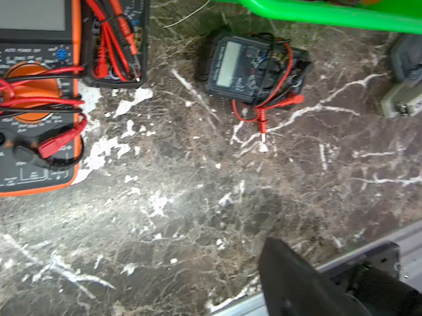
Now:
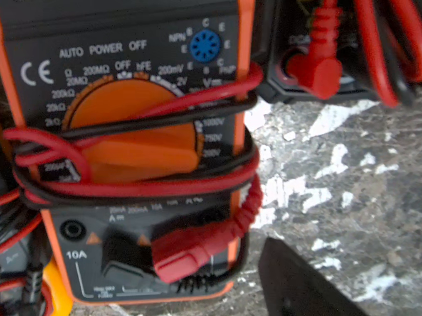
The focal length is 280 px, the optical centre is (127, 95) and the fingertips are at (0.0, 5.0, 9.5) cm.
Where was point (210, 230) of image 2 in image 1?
[65, 133]
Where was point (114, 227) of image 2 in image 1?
[19, 136]
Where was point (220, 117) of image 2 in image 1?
[68, 80]
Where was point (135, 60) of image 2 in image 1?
[35, 56]
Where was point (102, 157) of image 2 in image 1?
[19, 93]
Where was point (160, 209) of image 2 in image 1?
[43, 125]
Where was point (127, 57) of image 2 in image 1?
[32, 54]
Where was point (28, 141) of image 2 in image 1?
out of view
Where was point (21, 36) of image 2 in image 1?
out of view
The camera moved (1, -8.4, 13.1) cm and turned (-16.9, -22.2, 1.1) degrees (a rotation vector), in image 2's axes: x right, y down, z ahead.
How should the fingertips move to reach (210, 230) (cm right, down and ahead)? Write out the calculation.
In image 1: (65, 133)
Lens distortion: small
With the camera's turn undone = (65, 133) rotated by (16.9, 22.2, -1.1) degrees = (176, 49)
Disparity in y = 49 - 230 = -181 px
Pixels from centre = 49 - 95 = -46 px
Depth = (focal length * move down - pixels from centre * move ahead) / disparity = (280 * (-8.4) - (-46) * 13.1) / (-181) = (-2352 - (-602.6)) / (-181) = -1749.4 / (-181) = 9.7 cm
Right of the camera ~ 2.9 cm
Down from the camera ~ 4.4 cm
From the fingertips = (right, down, depth) - fingertips = (2.9, 4.4, 9.7) - (0.0, 5.0, 9.5) = (2.9, -0.6, 0.2) cm
Would the fingertips close on that exact spot? maybe
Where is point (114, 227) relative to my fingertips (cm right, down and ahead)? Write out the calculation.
In image 1: (19, 136)
Lens distortion: small
With the camera's turn undone = (19, 136) rotated by (16.9, 22.2, -1.1) degrees = (133, 53)
Disparity in y = 53 - 227 = -174 px
Pixels from centre = 53 - 95 = -42 px
Depth = (focal length * move down - pixels from centre * move ahead) / disparity = (280 * (-8.4) - (-42) * 13.1) / (-174) = (-2352 - (-550.2)) / (-174) = -1801.8 / (-174) = 10.4 cm
Right of the camera ~ -0.5 cm
Down from the camera ~ 4.6 cm
From the fingertips = (right, down, depth) - fingertips = (-0.5, 4.6, 10.4) - (0.0, 5.0, 9.5) = (-0.5, -0.4, 0.9) cm
Would the fingertips close on that exact spot? maybe
